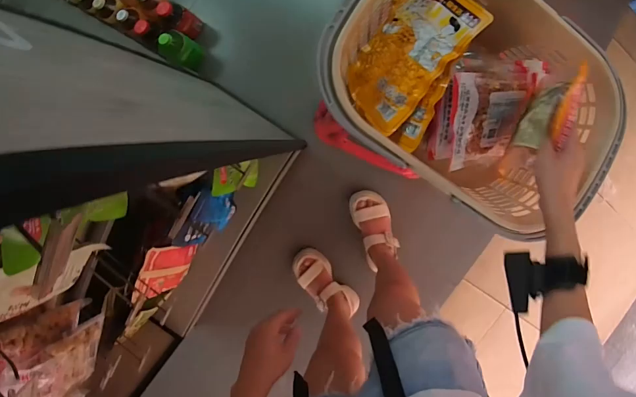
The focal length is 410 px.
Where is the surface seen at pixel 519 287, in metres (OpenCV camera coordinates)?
(0.219, 0.095, 0.396)

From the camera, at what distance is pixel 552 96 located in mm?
437

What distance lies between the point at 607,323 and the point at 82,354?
6.653 ft

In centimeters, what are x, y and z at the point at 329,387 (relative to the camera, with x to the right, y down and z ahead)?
(1.6, 30.8, 61.1)

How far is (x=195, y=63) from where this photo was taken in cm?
107.8

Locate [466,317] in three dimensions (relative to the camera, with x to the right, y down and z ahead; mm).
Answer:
(510, 407, 1287)

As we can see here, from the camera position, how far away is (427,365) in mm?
480

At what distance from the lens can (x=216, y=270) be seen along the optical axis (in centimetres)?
108.3

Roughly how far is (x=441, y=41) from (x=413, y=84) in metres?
0.072

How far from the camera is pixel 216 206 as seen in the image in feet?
2.898

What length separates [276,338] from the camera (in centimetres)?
47.8

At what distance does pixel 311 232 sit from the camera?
1.186 meters

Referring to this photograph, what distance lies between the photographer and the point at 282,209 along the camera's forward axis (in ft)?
3.989

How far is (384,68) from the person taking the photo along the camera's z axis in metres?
0.562
